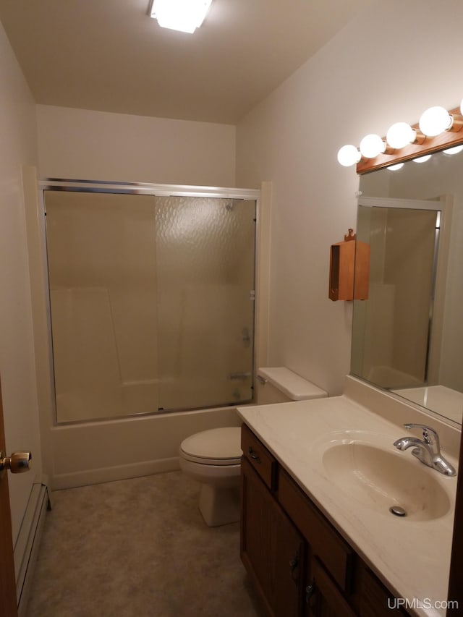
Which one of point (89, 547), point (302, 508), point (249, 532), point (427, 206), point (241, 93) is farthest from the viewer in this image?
point (241, 93)

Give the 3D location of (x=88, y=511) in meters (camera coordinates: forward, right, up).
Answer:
(2.28, -0.84, -1.20)

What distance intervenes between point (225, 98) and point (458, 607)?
2.81 meters

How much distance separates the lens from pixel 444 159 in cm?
130

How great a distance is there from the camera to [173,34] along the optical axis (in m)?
1.86

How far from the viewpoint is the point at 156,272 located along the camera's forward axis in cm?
277

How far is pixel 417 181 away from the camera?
1.43 metres

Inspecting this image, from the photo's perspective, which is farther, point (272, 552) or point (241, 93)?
point (241, 93)

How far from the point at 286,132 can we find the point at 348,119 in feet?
2.08

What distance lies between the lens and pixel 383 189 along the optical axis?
1.60m

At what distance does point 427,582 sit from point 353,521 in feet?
0.69

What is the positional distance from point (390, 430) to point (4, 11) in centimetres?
238

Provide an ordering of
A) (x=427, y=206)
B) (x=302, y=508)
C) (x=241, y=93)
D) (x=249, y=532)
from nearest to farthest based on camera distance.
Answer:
1. (x=302, y=508)
2. (x=427, y=206)
3. (x=249, y=532)
4. (x=241, y=93)

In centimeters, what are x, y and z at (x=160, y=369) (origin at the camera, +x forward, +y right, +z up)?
(288, -53, -46)

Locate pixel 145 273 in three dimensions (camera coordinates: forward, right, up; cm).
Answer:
(287, -64, 26)

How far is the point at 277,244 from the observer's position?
8.38ft

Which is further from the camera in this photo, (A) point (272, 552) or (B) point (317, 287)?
(B) point (317, 287)

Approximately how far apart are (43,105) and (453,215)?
277cm

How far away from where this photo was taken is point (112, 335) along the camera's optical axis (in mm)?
2998

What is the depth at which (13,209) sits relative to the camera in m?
1.97

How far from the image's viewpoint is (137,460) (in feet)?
8.68

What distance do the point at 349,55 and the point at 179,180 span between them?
171 cm

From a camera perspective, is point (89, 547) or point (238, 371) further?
point (238, 371)
